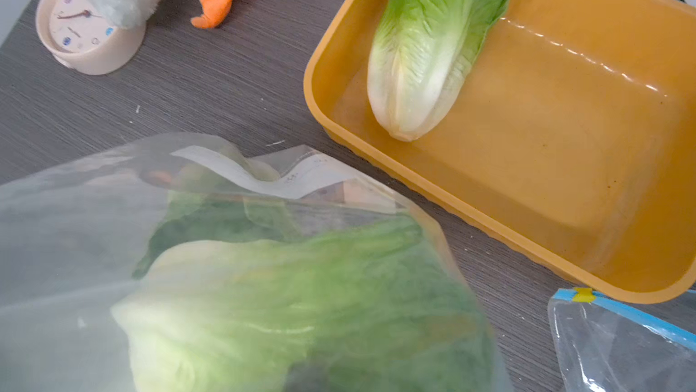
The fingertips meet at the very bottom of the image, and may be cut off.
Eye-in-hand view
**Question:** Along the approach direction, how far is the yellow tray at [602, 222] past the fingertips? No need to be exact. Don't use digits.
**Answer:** twenty centimetres

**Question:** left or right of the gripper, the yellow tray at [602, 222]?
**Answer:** right

